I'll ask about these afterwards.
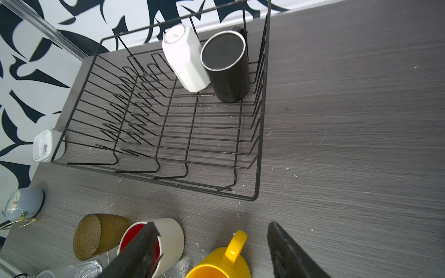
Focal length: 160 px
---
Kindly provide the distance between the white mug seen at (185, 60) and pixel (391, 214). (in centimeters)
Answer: 40.9cm
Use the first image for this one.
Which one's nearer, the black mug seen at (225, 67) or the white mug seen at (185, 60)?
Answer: The black mug
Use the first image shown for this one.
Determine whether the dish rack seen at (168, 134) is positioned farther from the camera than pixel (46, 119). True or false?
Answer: False
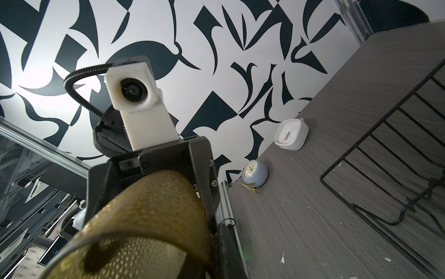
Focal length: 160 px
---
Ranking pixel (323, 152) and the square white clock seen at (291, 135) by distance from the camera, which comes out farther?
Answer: The square white clock seen at (291, 135)
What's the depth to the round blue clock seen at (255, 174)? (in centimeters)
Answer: 51.4cm
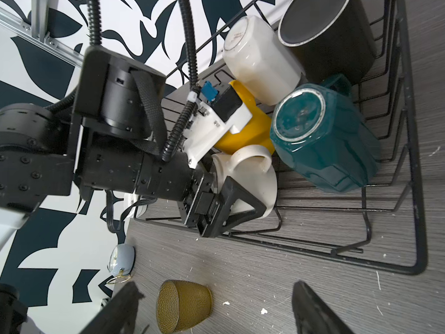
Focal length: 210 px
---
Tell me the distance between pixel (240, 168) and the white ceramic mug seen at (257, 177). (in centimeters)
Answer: 2.8cm
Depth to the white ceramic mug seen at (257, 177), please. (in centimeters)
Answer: 27.0cm
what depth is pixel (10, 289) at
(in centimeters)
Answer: 23.4cm
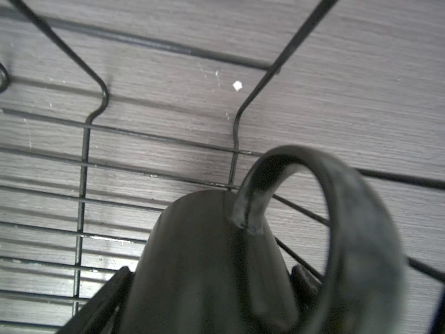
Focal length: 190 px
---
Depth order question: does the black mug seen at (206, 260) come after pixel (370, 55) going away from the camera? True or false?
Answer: False
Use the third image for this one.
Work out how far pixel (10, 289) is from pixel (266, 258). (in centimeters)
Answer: 32.7cm
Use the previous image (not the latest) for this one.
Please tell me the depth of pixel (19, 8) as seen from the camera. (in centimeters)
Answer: 58.4cm
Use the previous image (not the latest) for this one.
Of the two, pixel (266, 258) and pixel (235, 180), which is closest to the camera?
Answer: Pixel (235, 180)
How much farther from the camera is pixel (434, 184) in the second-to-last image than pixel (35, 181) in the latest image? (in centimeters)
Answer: 7.0cm
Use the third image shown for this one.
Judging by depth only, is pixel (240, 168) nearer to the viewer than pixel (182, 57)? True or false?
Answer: True
